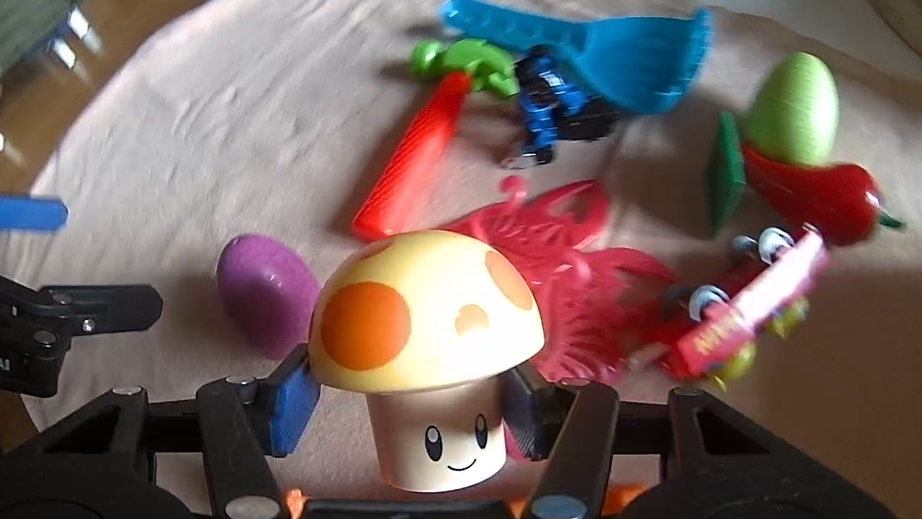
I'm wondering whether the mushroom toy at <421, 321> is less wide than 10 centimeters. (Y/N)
Y
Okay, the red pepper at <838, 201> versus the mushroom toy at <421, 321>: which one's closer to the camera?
the mushroom toy
